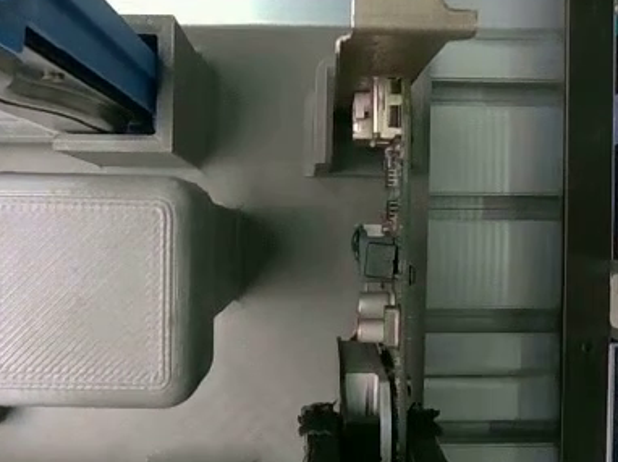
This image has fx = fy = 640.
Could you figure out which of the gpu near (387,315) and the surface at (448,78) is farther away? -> the surface at (448,78)
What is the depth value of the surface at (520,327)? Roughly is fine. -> about 220 mm
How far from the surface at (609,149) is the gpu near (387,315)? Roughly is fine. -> about 108 mm
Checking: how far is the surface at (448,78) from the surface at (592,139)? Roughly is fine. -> about 52 mm
